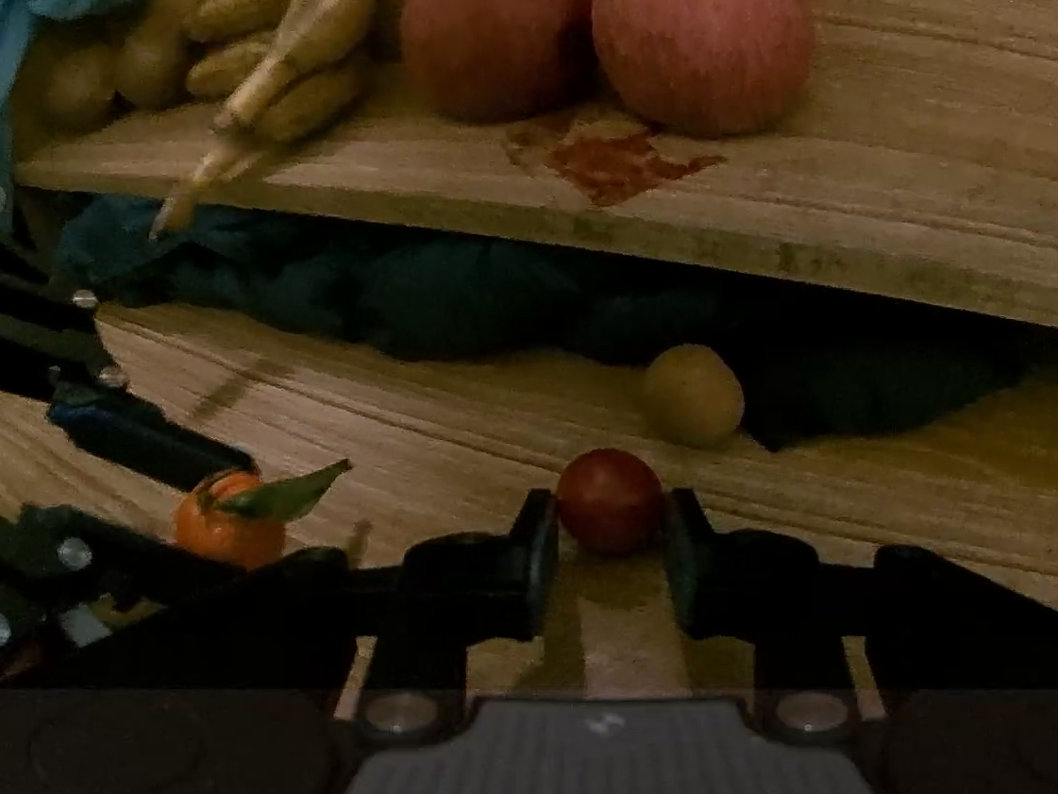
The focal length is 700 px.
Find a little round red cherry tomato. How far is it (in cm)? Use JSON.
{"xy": [608, 492], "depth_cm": 15.5}
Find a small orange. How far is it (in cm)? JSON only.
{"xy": [246, 543], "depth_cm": 14.5}
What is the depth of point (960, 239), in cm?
15.1
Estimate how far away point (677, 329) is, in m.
0.20
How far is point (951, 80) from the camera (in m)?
0.20
